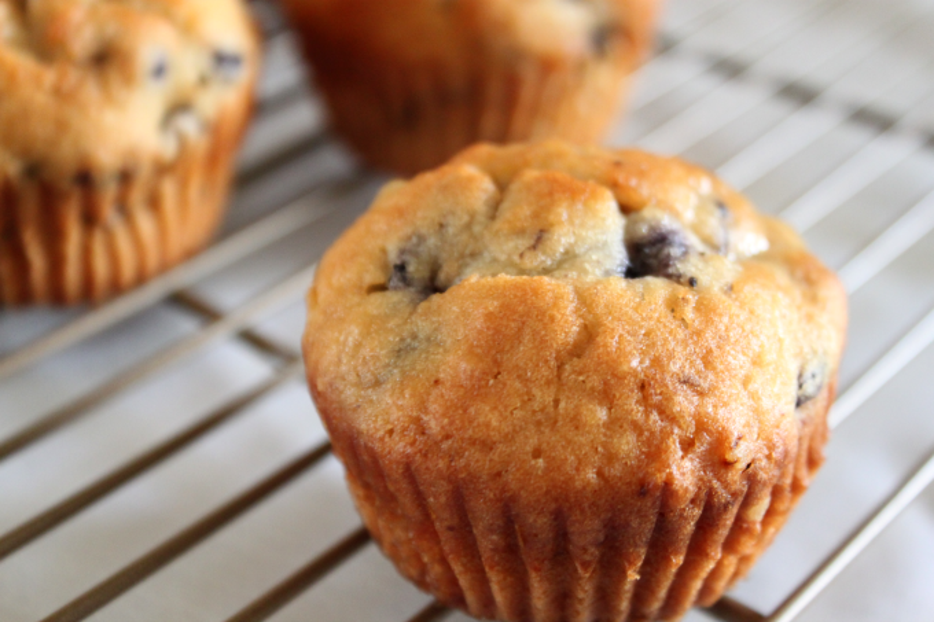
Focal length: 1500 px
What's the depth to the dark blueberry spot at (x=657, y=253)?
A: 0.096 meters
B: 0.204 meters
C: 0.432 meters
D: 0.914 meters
B
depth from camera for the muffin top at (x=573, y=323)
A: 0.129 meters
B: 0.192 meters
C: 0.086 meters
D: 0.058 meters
B
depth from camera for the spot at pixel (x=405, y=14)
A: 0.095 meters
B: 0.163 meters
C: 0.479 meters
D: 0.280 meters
D
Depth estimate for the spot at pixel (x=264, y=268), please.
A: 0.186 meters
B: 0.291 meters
B
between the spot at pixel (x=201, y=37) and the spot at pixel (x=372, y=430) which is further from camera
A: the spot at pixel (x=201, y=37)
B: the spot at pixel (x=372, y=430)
A
